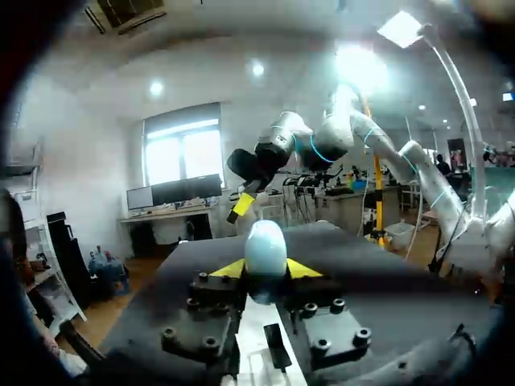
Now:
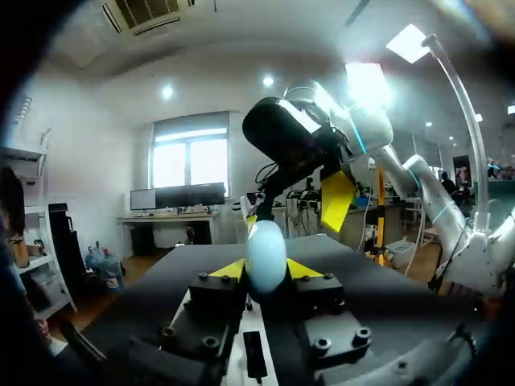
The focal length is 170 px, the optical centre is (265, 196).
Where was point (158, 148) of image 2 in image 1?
[151, 144]
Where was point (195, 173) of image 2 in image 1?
[190, 165]
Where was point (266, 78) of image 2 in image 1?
[256, 67]
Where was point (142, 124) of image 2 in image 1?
[132, 122]
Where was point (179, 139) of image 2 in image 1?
[172, 134]
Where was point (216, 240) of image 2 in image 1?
[216, 233]
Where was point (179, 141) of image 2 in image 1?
[172, 136]
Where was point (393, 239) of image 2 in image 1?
[392, 221]
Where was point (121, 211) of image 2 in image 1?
[119, 211]
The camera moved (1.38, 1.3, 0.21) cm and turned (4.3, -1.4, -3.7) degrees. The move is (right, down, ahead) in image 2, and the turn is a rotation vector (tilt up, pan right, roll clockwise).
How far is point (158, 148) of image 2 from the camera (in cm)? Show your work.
Same point in image 1: (151, 144)
Lens distortion: too large to triangulate
Depth ≈ 272.8 cm
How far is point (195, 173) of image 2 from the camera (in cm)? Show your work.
Same point in image 1: (190, 165)
Lens distortion: too large to triangulate
Depth ≈ 282.7 cm
